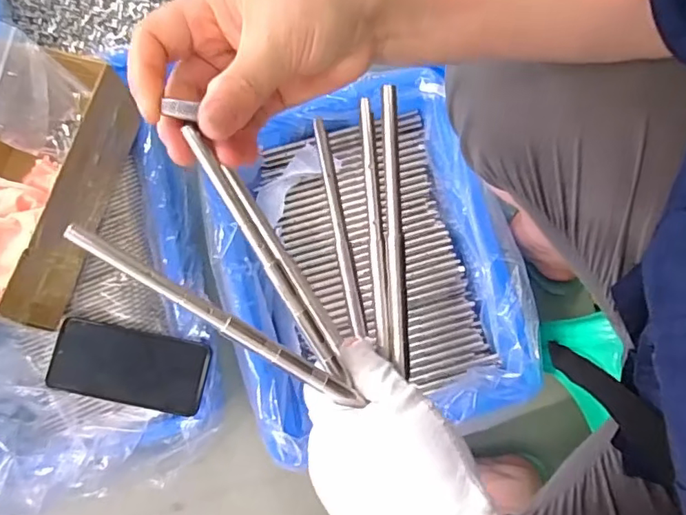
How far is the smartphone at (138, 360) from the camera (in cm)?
56.7
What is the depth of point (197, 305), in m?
0.23
